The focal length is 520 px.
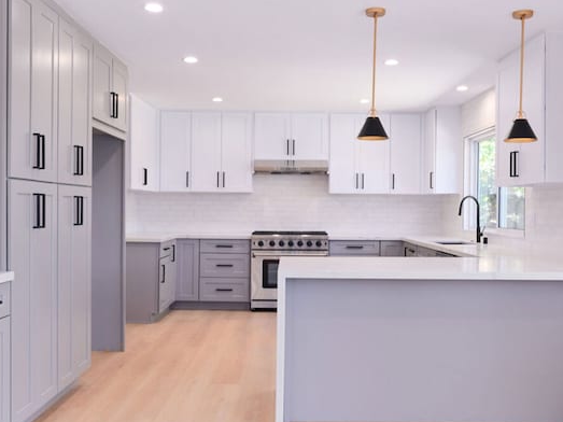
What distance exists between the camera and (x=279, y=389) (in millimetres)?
2764

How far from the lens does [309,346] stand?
2980 mm

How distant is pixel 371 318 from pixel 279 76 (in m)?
2.54

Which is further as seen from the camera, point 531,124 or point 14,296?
point 531,124

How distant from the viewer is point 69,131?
10.7 ft

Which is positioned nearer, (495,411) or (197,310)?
(495,411)

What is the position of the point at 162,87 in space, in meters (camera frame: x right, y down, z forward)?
(-1.19, -1.23, 5.23)

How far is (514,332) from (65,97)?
118 inches

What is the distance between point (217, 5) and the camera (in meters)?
3.09

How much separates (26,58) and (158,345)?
276cm

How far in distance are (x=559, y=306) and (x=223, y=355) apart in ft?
8.45

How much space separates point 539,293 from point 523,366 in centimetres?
43

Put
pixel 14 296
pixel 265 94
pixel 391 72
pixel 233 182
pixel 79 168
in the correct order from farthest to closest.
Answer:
pixel 233 182
pixel 265 94
pixel 391 72
pixel 79 168
pixel 14 296

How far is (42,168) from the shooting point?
9.45 feet

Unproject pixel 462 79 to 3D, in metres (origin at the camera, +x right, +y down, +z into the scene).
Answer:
(1.63, -1.19, 4.61)

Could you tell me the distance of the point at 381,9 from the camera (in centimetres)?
303

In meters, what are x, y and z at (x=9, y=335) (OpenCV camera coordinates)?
(-1.34, 0.61, 2.59)

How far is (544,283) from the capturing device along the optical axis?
115 inches

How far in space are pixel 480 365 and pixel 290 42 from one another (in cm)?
248

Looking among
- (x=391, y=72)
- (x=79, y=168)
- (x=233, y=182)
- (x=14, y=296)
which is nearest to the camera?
(x=14, y=296)

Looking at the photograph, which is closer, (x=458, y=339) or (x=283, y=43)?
(x=458, y=339)

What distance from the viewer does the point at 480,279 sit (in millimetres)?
2795

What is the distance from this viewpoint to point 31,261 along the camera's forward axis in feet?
9.27
